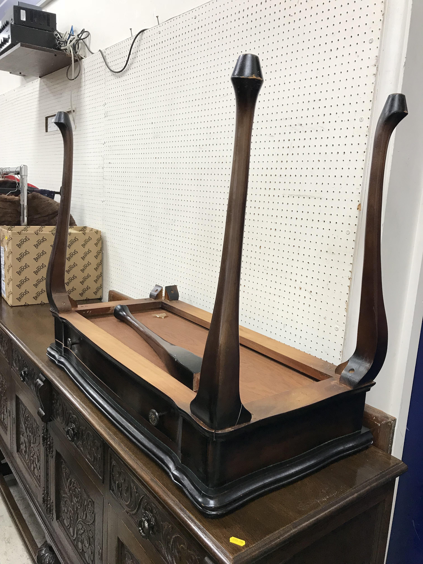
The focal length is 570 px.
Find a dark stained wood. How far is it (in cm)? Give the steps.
Position in the image: (227, 293)
Opposite edges: (216, 428), (250, 56)
Span in the image = sqrt((250 - 216)^2 + (428 - 56)^2) = 374 px
Real span ≈ 65.3 cm
Distance from the camera = focal length * real span / span in the image = 570 * 65.3 / 374 = 99.5 cm
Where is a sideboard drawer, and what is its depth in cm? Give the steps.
Position in the image: (78, 433)
Opposite edges: (52, 390), (103, 479)
Span in the image = sqrt((103 - 52)^2 + (479 - 390)^2) = 103 px
Real span ≈ 25.9 cm
Distance from the camera = focal length * real span / span in the image = 570 * 25.9 / 103 = 143.3 cm
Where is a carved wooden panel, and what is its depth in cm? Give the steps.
Position in the image: (27, 439)
Opposite edges: (16, 396), (39, 484)
Span in the image = sqrt((39 - 16)^2 + (484 - 396)^2) = 91 px
Real span ≈ 29.1 cm
Distance from the camera = focal length * real span / span in the image = 570 * 29.1 / 91 = 182.3 cm
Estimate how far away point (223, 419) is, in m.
1.018
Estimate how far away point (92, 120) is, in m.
2.350
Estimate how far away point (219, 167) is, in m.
1.681
